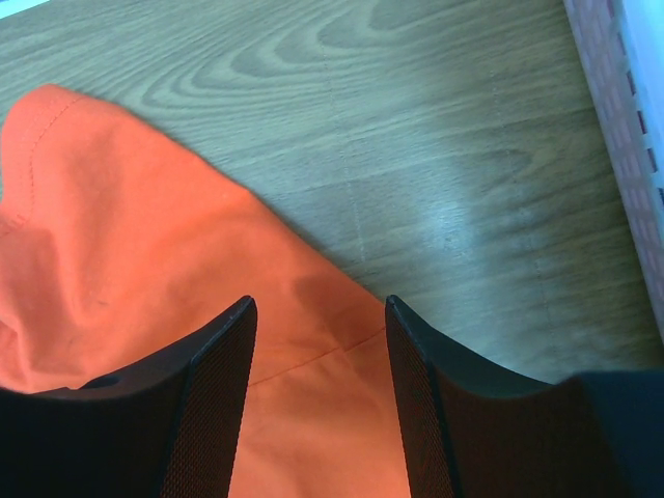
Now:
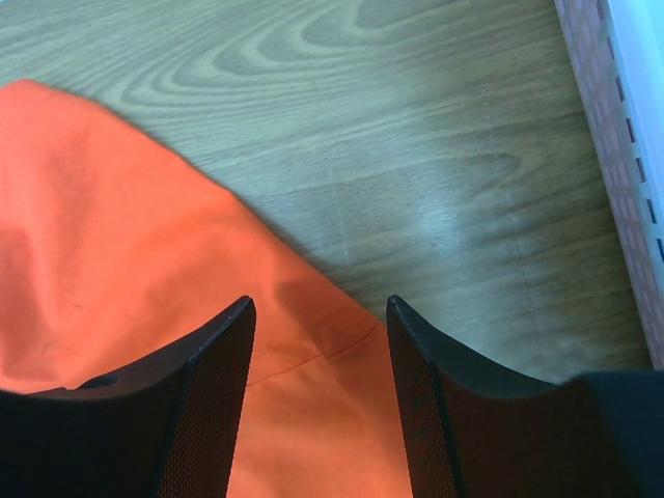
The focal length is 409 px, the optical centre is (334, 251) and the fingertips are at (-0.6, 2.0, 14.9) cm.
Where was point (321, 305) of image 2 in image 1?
[338, 299]
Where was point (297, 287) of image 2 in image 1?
[314, 282]
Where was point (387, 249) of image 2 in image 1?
[402, 244]
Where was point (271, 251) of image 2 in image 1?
[289, 247]
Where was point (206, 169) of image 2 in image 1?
[225, 169]
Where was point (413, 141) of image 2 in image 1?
[426, 139]
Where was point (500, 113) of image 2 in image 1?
[511, 110]
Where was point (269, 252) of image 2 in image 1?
[287, 248]
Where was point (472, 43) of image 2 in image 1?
[483, 42]
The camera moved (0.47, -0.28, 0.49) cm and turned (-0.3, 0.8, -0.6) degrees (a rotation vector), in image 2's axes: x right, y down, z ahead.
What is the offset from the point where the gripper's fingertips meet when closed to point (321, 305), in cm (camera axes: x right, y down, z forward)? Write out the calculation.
Same point in image 1: (338, 299)
Lens distortion: small
With the camera's turn undone = (338, 299) rotated by (0.3, -0.8, 0.6) degrees = (332, 297)
Shift in x = 332 - 321 = 11 px
Pixels from centre = 332 - 334 = -2 px
Depth = (focal length × move right - pixels from centre × move ahead) / shift = (409 × 0.47 - (-2) × 0.49) / 11 = (192.23 - (-0.98)) / 11 = 193.21 / 11 = 17.6 cm
Right of the camera = (x - centre x) × depth / focal length = (321 - 334) × 17.6 / 409 = -0.6 cm
Down from the camera = (y - centre y) × depth / focal length = (305 - 251) × 17.6 / 409 = 2.3 cm
Offset = (right, down, depth) - fingertips = (-0.6, 2.3, 17.6) - (-0.6, 2.0, 14.9) = (0.0, 0.3, 2.7) cm
If I closed now, would that point be between the fingertips? no
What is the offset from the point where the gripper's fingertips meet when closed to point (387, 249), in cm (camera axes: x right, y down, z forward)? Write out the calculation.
Same point in image 1: (402, 244)
Lens distortion: small
With the camera's turn undone = (402, 244) rotated by (0.3, -0.8, 0.6) degrees = (396, 243)
Shift in x = 396 - 387 = 9 px, too small to triangulate
Depth ≈ 17.5 cm
Right of the camera = (x - centre x) × depth / focal length = (387 - 334) × 17.5 / 409 = 2.3 cm
Down from the camera = (y - centre y) × depth / focal length = (249 - 251) × 17.5 / 409 = -0.1 cm
Offset = (right, down, depth) - fingertips = (2.3, -0.1, 17.5) - (-0.6, 2.0, 14.9) = (2.9, -2.1, 2.6) cm
If I closed now, would that point be between the fingertips? no
